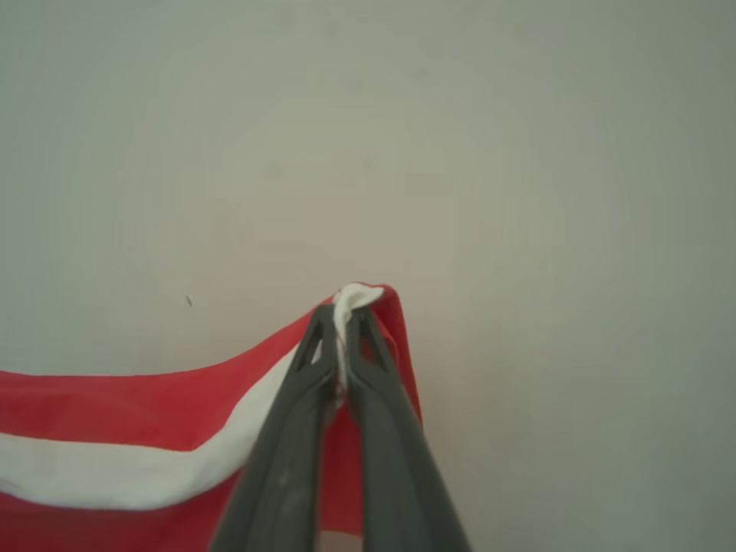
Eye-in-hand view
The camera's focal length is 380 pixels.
the point at (645,206) depth value:
28.1 cm.
the point at (382,170) depth value:
29.8 cm.
the point at (454,238) depth value:
27.8 cm.
the point at (457,202) depth value:
28.9 cm.
